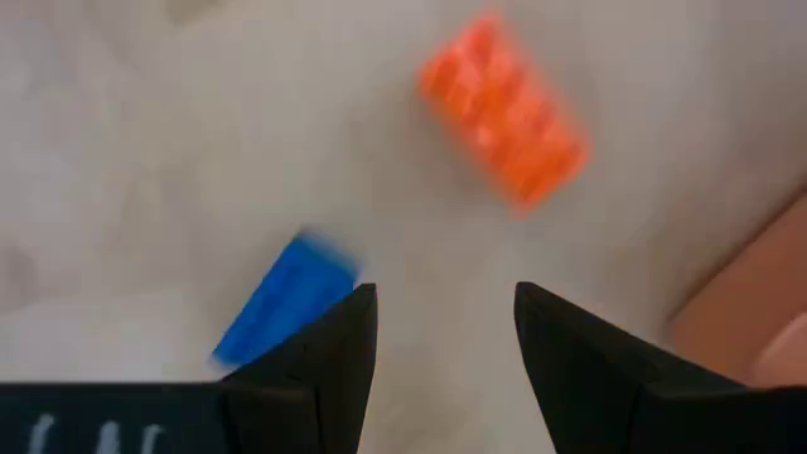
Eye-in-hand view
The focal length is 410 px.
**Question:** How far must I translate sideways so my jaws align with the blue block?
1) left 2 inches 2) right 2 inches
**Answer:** 1)

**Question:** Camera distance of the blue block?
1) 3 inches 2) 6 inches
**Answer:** 2)

